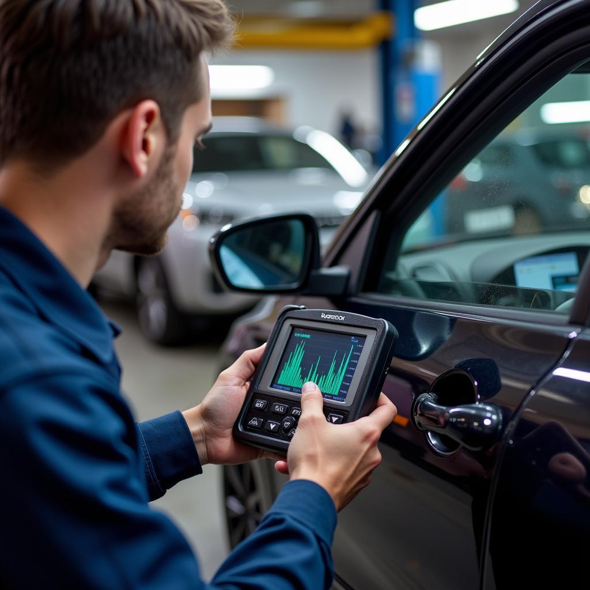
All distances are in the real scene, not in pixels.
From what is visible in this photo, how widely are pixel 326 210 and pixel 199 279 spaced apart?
0.91 m

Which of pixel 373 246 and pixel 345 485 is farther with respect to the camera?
pixel 373 246

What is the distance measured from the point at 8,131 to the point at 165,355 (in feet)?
13.7

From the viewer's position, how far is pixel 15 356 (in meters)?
0.73

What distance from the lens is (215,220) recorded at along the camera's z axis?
459cm

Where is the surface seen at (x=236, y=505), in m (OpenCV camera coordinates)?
(-0.17, 0.59, 2.11)

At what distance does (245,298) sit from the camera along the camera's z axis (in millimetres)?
4562

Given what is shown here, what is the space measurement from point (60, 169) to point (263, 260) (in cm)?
97

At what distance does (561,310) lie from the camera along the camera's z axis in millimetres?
1071

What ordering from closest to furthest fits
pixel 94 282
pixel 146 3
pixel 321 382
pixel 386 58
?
pixel 146 3 < pixel 321 382 < pixel 94 282 < pixel 386 58

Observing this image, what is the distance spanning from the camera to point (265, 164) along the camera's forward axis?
5.71m

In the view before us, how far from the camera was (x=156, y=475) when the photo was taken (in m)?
1.21

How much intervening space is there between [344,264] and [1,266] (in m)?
0.89

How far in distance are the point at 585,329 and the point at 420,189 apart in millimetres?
548

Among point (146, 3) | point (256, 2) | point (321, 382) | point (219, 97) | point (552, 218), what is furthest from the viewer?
point (219, 97)

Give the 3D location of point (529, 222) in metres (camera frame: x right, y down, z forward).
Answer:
(0.50, -0.15, 1.59)

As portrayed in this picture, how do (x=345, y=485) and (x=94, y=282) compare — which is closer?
(x=345, y=485)

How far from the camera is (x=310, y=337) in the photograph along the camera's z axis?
3.93 feet

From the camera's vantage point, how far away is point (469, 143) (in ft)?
4.34

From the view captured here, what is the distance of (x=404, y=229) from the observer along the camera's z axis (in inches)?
59.6

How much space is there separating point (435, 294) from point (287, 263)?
1.72 ft

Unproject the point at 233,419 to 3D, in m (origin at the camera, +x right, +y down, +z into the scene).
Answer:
(-0.10, 0.21, 1.25)
